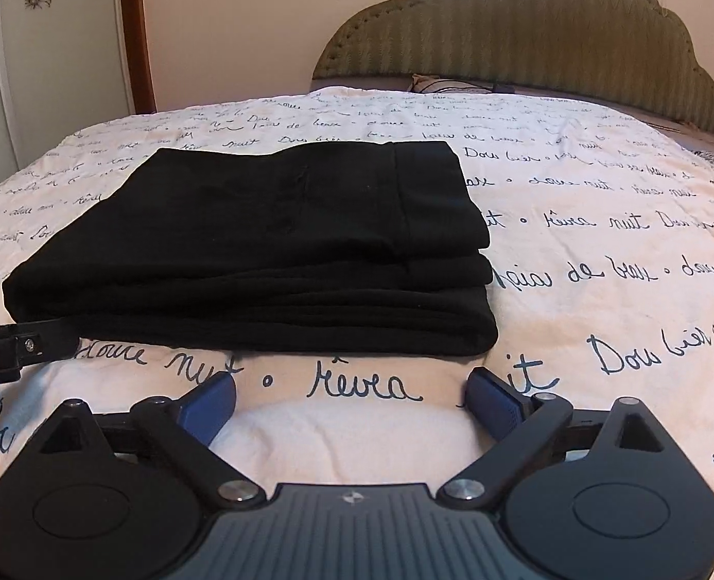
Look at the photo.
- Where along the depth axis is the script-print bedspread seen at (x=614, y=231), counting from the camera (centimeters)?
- 23.8 cm
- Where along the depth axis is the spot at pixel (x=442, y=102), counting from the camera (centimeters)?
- 61.5 cm
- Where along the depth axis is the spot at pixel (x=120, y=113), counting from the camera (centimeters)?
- 126.2 cm
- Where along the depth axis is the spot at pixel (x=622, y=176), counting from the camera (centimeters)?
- 33.1 cm
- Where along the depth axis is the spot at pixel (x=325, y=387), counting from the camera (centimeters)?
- 14.3 cm
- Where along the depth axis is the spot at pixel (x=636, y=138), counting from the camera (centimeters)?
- 49.8 cm
